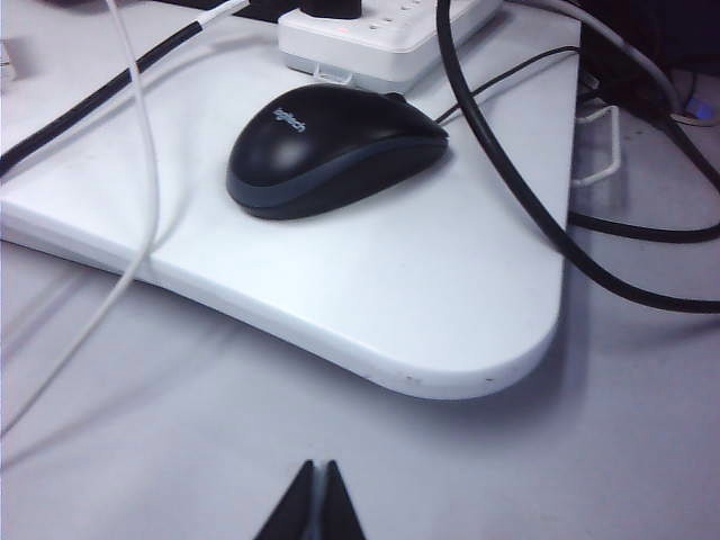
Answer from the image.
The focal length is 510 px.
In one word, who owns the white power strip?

Unknown

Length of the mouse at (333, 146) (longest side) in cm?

9.5

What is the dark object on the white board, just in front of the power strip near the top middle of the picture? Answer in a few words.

A black Logitech computer mouse

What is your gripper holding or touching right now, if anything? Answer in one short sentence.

My gripper doesn't appear to be holding or touching anything.

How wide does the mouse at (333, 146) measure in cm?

5.7

